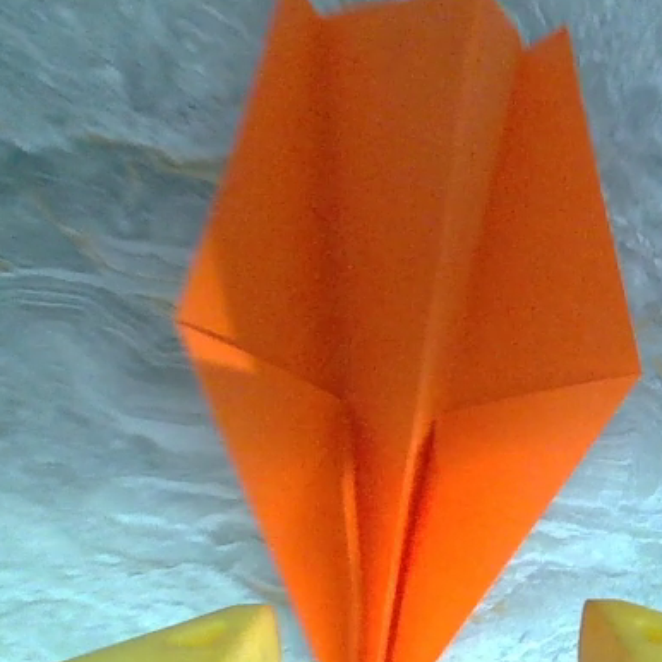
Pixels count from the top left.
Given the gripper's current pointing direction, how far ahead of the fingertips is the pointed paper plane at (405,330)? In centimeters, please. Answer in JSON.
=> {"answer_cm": 8.3}
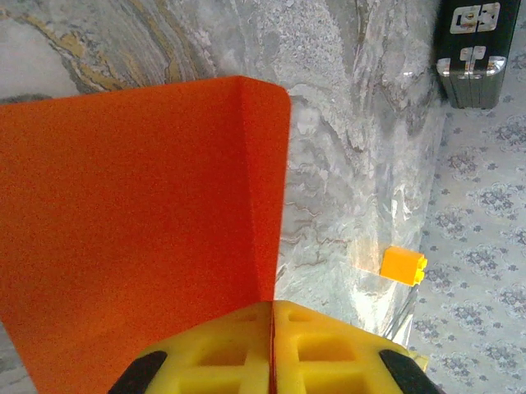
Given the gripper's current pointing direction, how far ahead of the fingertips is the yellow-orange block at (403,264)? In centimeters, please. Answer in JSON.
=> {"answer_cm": 23.0}
